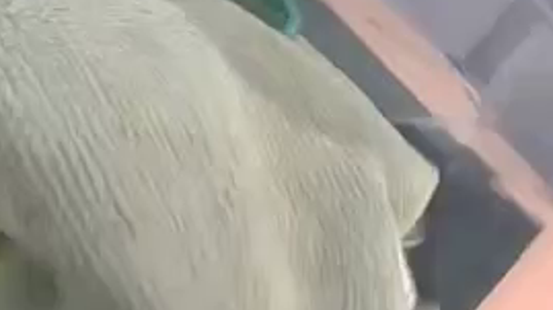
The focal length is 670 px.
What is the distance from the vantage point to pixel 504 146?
325 millimetres

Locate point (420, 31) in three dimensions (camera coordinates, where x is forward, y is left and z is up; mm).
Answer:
(301, -58, 50)

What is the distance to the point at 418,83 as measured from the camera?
30.2cm

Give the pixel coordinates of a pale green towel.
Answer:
[173,261]

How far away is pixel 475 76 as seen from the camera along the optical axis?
31.5 centimetres

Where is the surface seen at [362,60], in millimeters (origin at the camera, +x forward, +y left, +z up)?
(289, -33, 37)

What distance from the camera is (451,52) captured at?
1.012ft

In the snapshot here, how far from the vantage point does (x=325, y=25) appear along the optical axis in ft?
0.919

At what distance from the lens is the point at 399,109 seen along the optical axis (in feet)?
0.977

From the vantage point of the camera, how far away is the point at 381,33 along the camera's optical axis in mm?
293

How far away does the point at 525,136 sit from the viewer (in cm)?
33.0
